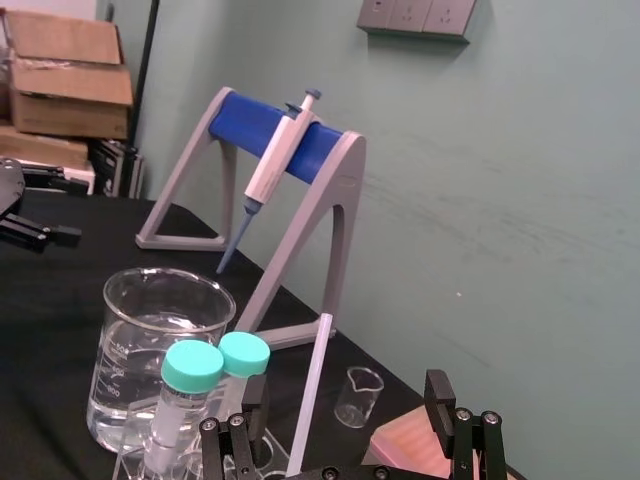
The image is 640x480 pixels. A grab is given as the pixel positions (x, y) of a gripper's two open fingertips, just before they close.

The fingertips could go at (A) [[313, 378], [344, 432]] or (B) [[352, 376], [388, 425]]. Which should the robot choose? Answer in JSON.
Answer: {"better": "B", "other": "slips"}

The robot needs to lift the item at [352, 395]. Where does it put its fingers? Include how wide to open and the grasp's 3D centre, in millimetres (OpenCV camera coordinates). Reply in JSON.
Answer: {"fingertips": [[329, 387], [382, 414]], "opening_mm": 60, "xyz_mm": [33, 162, 411]}

